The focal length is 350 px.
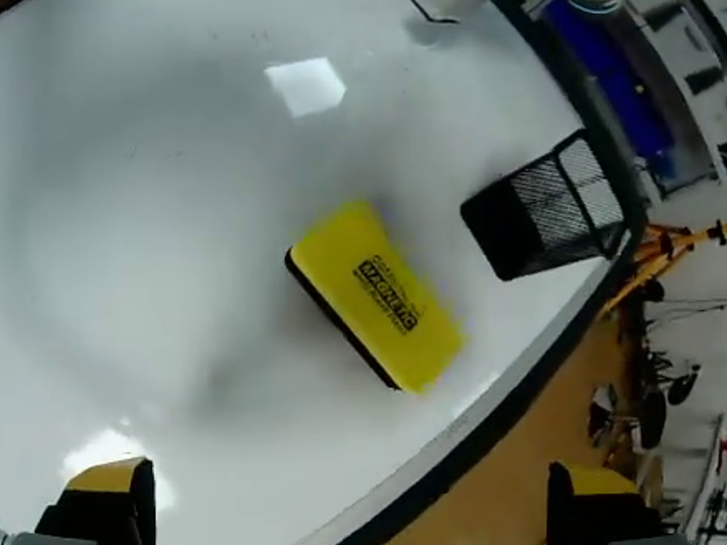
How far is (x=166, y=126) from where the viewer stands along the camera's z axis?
186 mm

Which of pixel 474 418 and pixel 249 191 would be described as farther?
pixel 474 418

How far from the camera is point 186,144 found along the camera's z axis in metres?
0.189

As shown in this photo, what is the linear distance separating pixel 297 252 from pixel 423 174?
0.415ft

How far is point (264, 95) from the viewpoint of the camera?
218 mm

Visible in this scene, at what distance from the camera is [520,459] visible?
121.5 cm

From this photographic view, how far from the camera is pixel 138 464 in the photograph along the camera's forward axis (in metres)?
0.070

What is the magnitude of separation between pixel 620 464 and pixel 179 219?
8.530 feet

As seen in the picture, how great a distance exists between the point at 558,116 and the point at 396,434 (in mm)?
439

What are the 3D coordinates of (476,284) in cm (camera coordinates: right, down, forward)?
(8.4, 0.7, 25.3)

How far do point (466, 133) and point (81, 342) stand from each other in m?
0.327

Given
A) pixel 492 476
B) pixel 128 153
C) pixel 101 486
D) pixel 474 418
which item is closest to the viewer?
pixel 101 486

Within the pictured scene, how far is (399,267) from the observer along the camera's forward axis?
197mm

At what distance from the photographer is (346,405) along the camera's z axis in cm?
19.3

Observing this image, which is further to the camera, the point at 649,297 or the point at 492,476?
the point at 649,297

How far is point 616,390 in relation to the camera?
1651 millimetres

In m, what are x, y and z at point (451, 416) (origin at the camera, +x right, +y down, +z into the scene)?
(0.061, 0.097, 0.220)

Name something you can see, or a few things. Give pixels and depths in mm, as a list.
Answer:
- eraser [375, 295]: 186 mm
